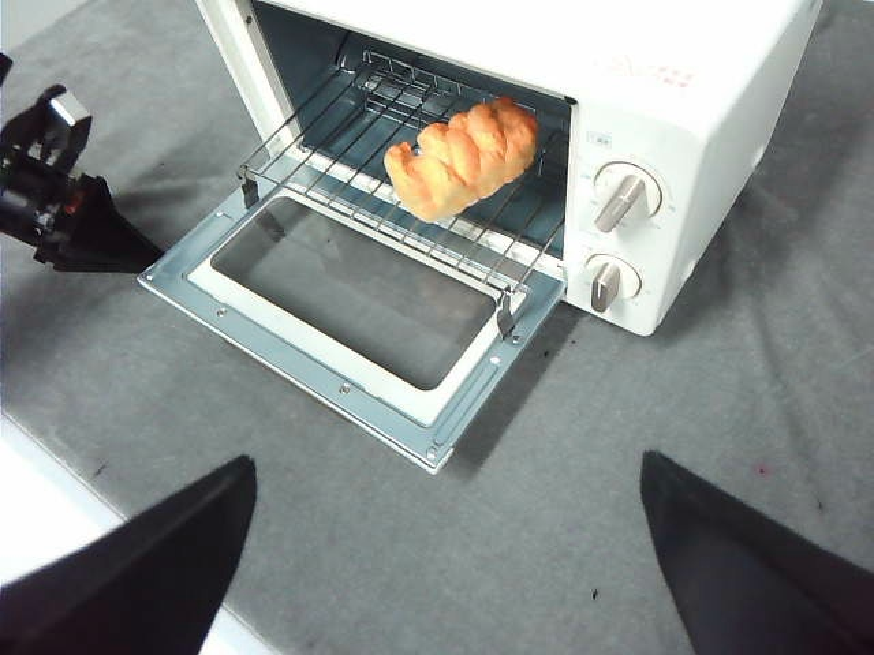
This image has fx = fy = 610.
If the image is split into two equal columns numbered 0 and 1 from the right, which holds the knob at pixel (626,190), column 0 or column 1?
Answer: column 0
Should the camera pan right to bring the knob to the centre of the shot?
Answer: yes
